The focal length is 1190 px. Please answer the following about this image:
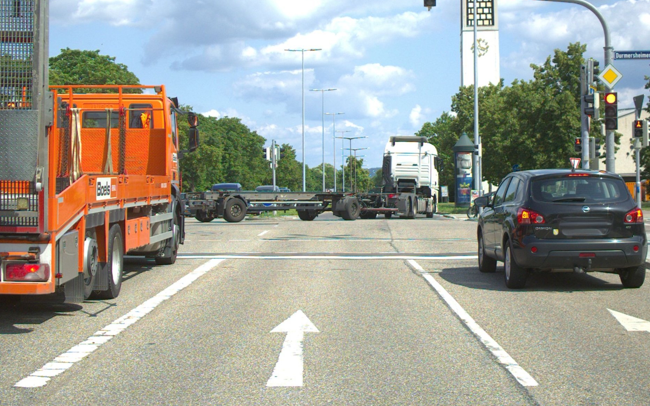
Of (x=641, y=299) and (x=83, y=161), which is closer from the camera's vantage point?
(x=641, y=299)

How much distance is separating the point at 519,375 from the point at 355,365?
1299mm

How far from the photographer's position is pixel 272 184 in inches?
1740

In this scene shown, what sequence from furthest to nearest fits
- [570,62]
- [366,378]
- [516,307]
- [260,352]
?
[570,62] → [516,307] → [260,352] → [366,378]

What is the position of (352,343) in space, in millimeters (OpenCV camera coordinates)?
(247, 1264, 10811)

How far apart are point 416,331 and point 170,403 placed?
164 inches

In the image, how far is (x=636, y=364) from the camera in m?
9.65

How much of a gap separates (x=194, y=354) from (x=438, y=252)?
13.6 m

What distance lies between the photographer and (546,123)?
238 ft

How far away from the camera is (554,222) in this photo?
14987 mm

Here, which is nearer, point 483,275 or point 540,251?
point 540,251

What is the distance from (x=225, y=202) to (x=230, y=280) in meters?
25.6

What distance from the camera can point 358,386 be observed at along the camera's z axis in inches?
338

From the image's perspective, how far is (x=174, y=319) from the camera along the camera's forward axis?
12625 mm

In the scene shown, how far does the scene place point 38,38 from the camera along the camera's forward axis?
428 inches

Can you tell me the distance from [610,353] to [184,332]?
4052mm

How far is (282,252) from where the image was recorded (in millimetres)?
23509

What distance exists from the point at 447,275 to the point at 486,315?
5.10m

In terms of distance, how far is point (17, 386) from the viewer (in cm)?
865

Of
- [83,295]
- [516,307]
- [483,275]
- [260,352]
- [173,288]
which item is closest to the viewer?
[260,352]

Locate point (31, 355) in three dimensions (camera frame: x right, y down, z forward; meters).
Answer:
(-2.49, 1.29, 10.13)

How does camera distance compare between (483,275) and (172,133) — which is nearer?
(483,275)

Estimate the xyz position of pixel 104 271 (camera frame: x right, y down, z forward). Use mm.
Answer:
(-2482, 768, 13457)
